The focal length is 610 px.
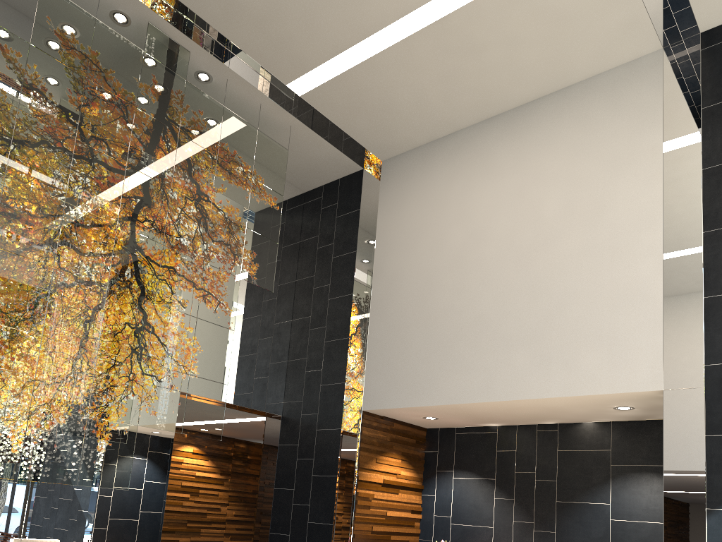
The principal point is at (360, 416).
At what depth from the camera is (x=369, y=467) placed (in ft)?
23.1

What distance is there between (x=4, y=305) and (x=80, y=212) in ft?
3.42

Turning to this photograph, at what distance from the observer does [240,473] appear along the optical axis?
10998 mm

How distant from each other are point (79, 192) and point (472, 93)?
12.9ft

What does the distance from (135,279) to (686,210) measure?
4.75 metres

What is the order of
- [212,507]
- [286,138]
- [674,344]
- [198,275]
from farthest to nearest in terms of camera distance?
[212,507]
[286,138]
[198,275]
[674,344]

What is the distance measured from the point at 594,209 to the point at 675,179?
0.69 meters

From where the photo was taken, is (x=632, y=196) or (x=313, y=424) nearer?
(x=632, y=196)

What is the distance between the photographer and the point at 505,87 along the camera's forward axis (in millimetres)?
6090

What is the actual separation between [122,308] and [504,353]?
3.56 m

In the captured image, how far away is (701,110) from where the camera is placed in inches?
202

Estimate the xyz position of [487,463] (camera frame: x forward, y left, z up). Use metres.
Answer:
(7.30, -1.52, -0.55)

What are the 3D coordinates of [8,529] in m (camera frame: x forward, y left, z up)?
(5.37, 3.11, -0.99)

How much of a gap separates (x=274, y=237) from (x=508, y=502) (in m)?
4.00

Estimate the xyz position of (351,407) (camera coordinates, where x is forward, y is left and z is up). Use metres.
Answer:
(7.13, 0.11, 0.11)

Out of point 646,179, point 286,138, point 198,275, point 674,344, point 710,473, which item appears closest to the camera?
point 710,473

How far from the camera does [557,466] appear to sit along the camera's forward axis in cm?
674

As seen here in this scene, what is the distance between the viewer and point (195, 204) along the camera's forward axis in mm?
5918

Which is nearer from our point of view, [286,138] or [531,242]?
[531,242]

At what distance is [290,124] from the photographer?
6.95 metres

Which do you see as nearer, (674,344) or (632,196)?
(674,344)

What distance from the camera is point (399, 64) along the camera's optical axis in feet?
19.4

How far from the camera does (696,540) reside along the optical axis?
15.1 feet
